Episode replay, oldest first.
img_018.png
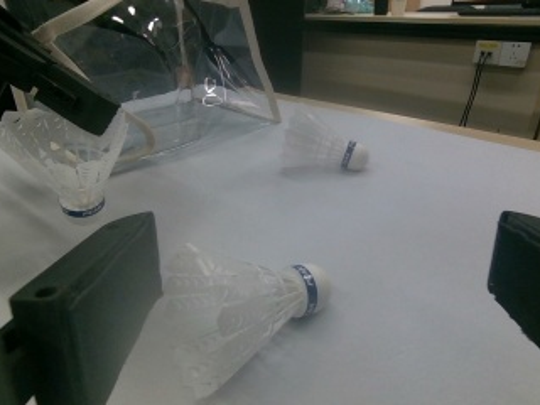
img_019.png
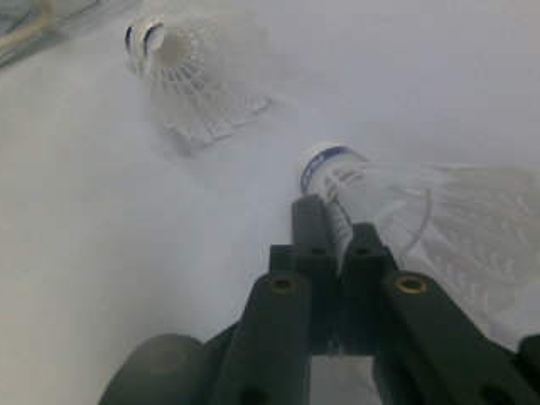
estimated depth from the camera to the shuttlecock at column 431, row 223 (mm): 127
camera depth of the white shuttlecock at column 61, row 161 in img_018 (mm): 218
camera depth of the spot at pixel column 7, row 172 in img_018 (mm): 377
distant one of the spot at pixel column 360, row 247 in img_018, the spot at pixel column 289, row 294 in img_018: spot at pixel column 360, row 247 in img_018
